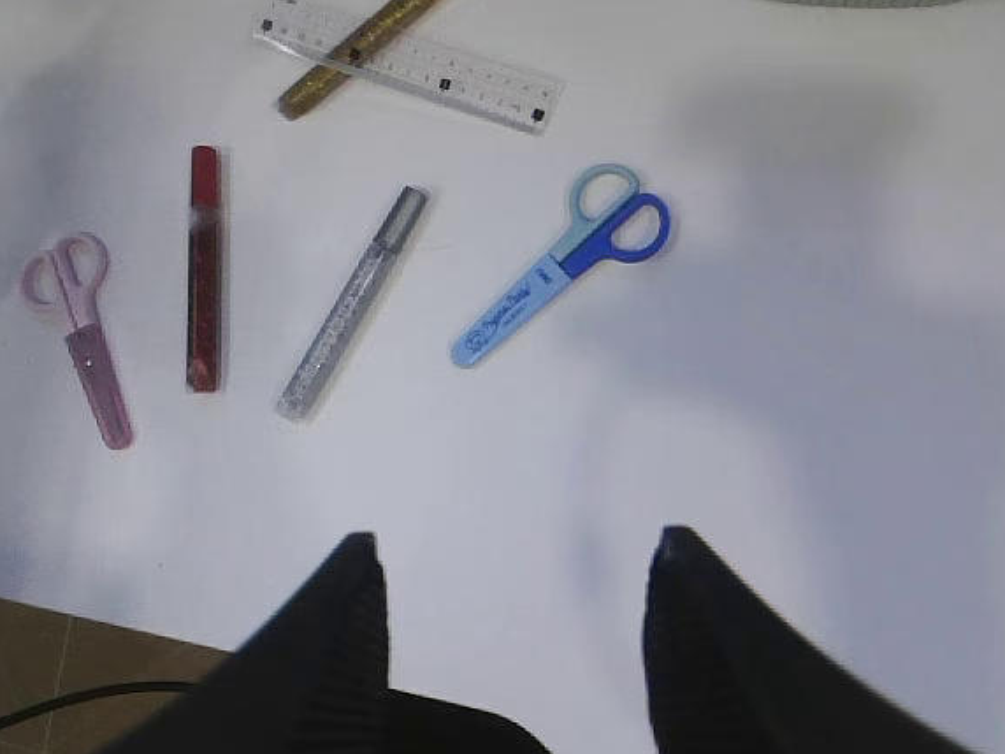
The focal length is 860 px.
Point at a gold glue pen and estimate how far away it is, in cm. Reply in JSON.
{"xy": [369, 29], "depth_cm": 44.2}
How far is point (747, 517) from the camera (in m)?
0.377
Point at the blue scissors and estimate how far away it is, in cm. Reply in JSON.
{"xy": [584, 246], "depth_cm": 40.4}
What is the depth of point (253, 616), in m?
0.427
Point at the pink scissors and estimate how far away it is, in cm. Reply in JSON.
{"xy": [69, 304], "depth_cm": 47.3}
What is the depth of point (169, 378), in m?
0.457
